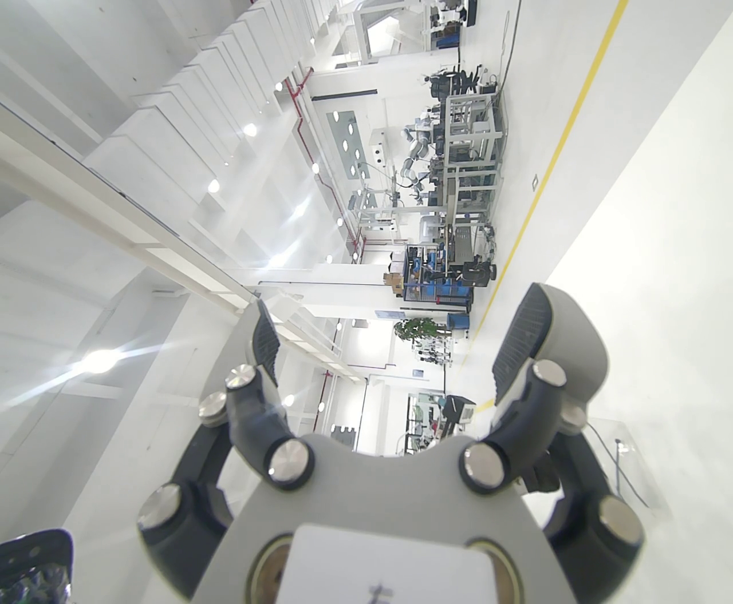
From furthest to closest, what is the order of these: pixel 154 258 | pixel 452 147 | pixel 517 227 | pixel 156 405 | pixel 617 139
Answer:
pixel 156 405 → pixel 154 258 → pixel 452 147 → pixel 517 227 → pixel 617 139

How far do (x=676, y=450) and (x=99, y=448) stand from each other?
940.0 centimetres

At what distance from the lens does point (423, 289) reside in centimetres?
611.9

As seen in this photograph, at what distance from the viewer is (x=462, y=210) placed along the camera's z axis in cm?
462.8

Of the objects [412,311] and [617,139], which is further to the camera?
[412,311]

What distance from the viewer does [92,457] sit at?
562.0 centimetres

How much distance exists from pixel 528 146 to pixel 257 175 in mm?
7869

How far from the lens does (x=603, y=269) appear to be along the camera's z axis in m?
0.373

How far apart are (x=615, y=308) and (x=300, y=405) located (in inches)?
449.99

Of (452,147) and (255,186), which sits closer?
(452,147)

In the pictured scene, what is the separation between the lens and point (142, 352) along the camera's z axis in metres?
6.405

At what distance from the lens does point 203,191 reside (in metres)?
6.291

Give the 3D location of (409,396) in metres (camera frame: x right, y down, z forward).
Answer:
(0.826, 4.562, 10.204)

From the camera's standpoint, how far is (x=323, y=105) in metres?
10.762

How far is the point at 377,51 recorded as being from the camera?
1031.8 centimetres

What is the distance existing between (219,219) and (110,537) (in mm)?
8153

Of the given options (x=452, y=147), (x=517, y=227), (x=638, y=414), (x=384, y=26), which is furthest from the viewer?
(x=384, y=26)

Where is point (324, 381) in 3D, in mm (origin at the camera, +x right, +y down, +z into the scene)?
(-2827, 4376, 11194)

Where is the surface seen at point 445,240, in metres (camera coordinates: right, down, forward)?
(1.029, -0.757, 4.595)

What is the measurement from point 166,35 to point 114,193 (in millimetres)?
4232

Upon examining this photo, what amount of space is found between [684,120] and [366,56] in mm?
13291

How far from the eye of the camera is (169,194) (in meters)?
5.565

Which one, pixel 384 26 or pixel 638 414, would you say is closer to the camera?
pixel 638 414
